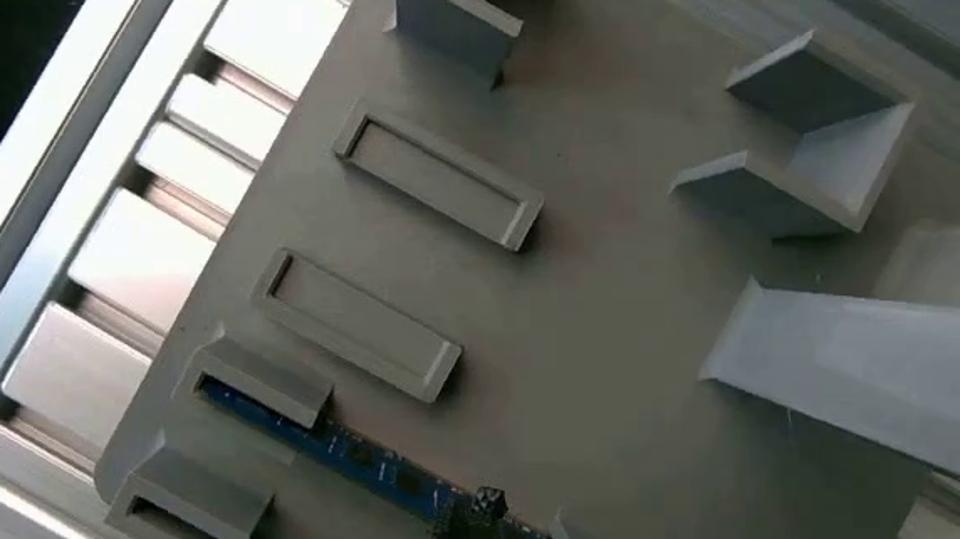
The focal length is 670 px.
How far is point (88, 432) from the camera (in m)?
0.195
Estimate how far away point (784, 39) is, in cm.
19.9
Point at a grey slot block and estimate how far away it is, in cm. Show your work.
Position in the image: (383, 145)
Endpoints: (346, 123), (530, 224)
Apparent span = √((530 - 346)² + (224 - 123)²) = 210 px
Physical span ≈ 5.6 cm
Distance = focal length × physical span / apparent span = 670 × 5.6 / 210 = 17.9 cm
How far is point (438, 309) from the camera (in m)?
0.192
